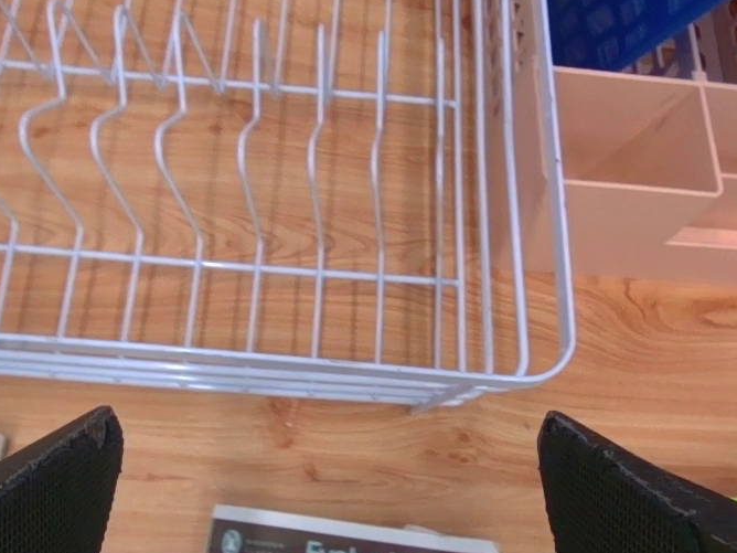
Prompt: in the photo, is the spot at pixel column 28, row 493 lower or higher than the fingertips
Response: In the photo, the spot at pixel column 28, row 493 appears lower than the fingertips.

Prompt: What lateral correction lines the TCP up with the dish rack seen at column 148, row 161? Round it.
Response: Roughly 0.10 m to the left for the dish rack seen at column 148, row 161.

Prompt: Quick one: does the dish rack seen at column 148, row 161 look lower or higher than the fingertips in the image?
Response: In the image, the dish rack seen at column 148, row 161 appears higher than the fingertips.

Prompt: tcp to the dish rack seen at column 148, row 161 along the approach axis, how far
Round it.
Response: Looks like 0.25 m.

